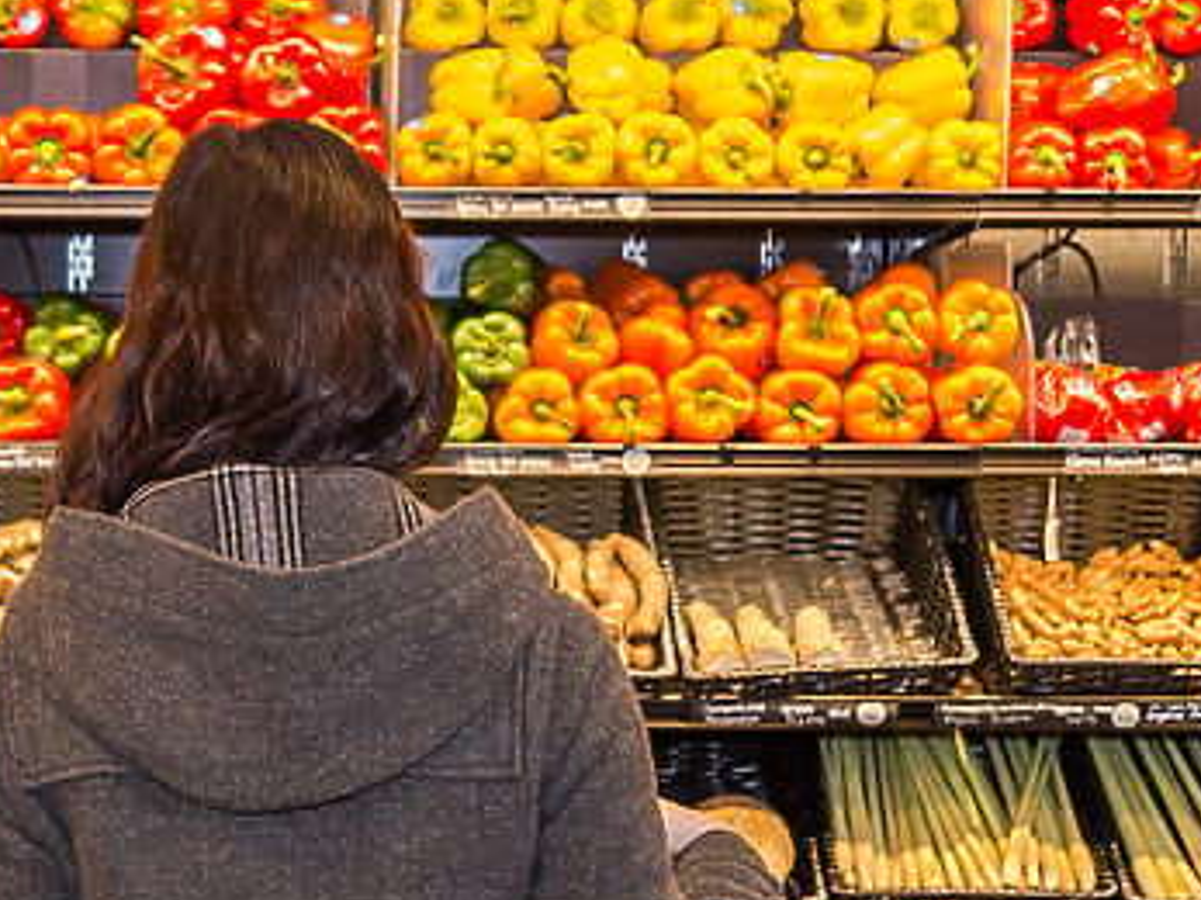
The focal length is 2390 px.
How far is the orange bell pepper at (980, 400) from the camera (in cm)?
374.4
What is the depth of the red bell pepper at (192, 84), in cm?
375.8
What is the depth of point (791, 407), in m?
3.781
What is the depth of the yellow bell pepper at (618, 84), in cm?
384.8
